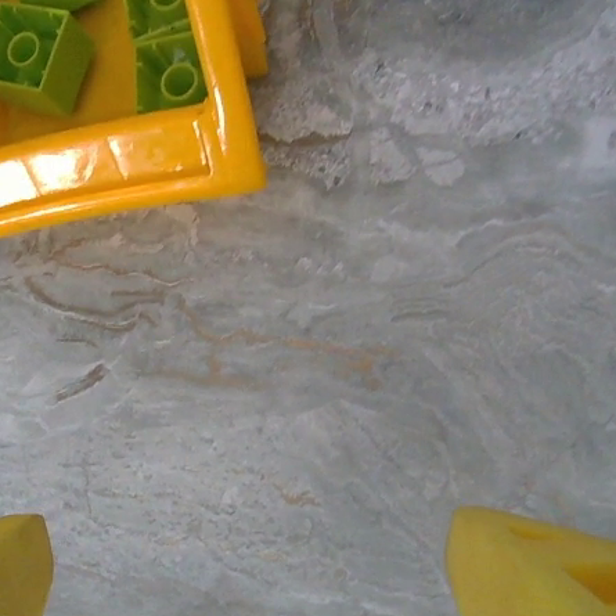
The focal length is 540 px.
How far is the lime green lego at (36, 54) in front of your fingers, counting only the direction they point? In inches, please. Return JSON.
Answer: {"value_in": 5.9}
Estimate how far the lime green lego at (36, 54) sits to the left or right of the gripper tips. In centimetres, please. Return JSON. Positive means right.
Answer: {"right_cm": -7.5}
